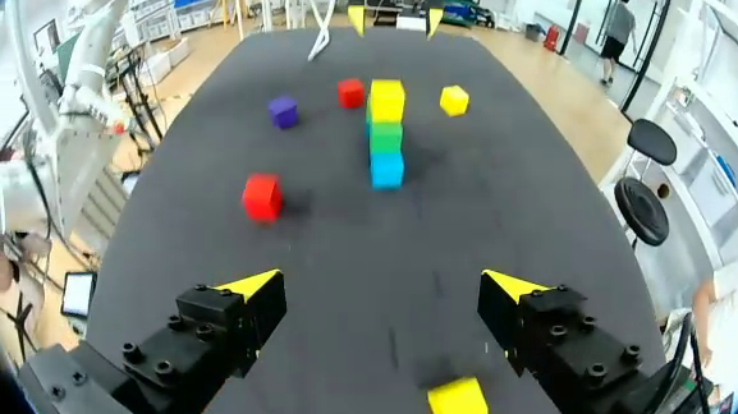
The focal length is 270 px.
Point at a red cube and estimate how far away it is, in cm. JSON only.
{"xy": [262, 194], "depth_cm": 23.0}
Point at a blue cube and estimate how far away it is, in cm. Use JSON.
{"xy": [385, 164], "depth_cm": 27.5}
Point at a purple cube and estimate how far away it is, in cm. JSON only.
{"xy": [283, 106], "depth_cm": 32.9}
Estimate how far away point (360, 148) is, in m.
0.329
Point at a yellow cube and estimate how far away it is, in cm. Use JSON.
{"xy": [458, 406], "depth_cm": 12.7}
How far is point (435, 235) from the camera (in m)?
0.256
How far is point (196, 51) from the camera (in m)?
2.356
